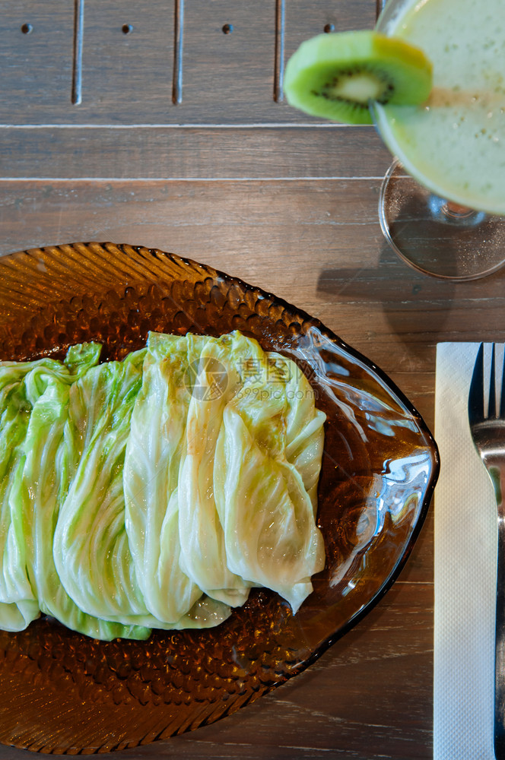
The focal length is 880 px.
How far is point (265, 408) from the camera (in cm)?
41.7
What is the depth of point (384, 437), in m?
0.419
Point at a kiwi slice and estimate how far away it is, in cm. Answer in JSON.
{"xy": [355, 74], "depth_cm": 34.9}
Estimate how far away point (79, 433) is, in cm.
42.1
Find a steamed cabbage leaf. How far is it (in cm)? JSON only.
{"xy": [160, 486], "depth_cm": 41.2}
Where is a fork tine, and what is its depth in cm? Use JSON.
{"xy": [477, 390], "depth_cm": 44.4}
